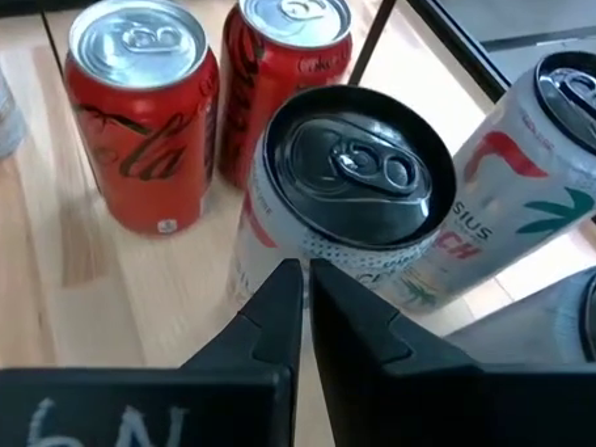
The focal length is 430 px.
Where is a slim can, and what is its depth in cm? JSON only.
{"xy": [579, 138], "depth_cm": 13.7}
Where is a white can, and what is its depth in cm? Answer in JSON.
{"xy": [351, 189], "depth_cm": 13.1}
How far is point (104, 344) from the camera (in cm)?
26.8
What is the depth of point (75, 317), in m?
0.27
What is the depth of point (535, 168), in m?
0.15
